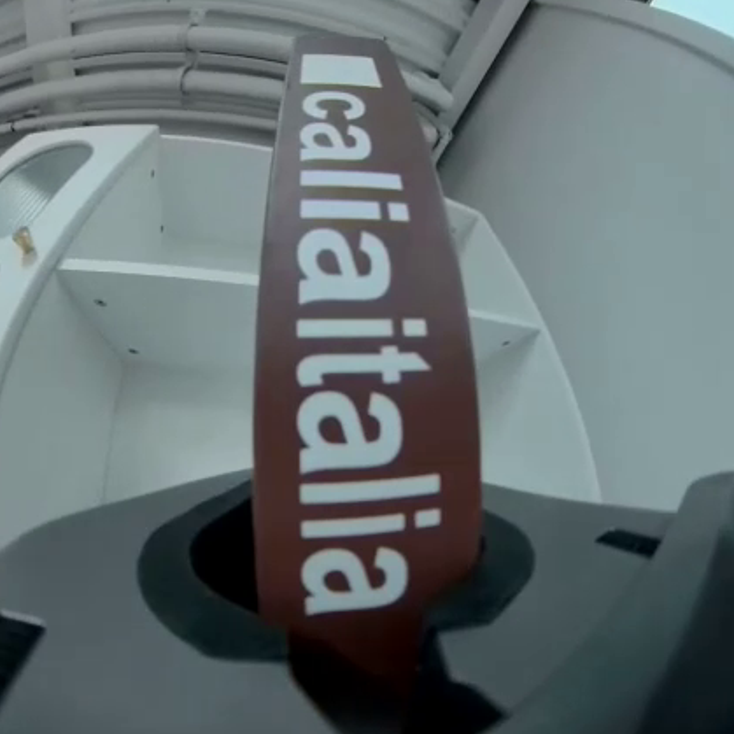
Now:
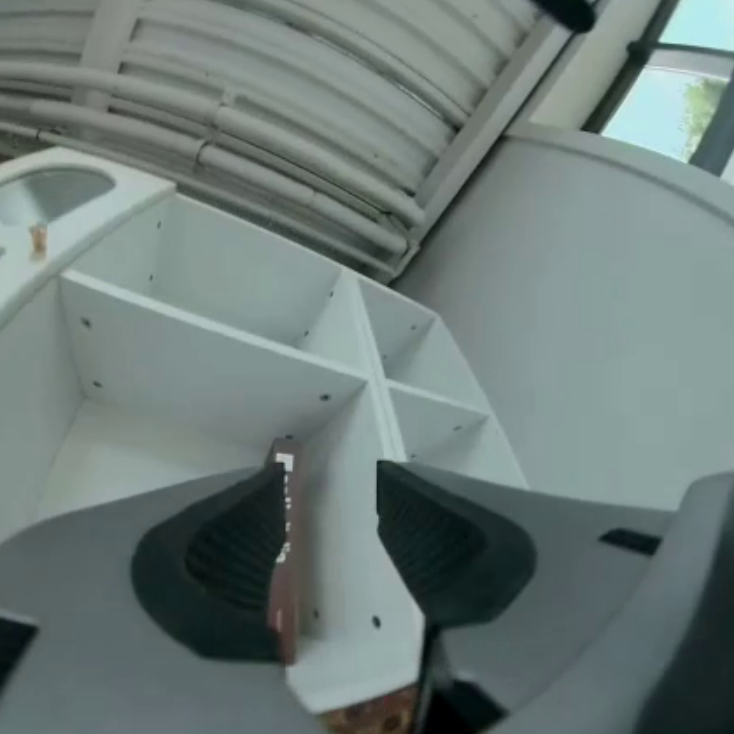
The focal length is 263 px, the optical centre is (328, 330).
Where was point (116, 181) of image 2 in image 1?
[93, 146]
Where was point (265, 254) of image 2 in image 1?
hidden
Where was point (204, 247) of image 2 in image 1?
[206, 184]
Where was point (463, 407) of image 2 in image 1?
[510, 322]
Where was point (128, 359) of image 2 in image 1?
[154, 325]
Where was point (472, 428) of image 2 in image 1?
[521, 343]
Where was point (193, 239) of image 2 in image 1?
[193, 177]
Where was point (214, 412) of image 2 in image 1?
[251, 355]
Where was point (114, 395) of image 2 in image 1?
[154, 357]
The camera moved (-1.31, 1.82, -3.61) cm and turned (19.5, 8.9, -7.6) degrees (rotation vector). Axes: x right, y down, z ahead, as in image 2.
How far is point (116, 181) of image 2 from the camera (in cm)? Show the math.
Match in image 1: (93, 146)
Lens distortion: too large to triangulate
Depth by eye ≈ 35.2 cm
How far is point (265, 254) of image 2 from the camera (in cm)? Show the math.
Match in image 1: hidden, so can't triangulate
Depth by eye ≈ 54.7 cm
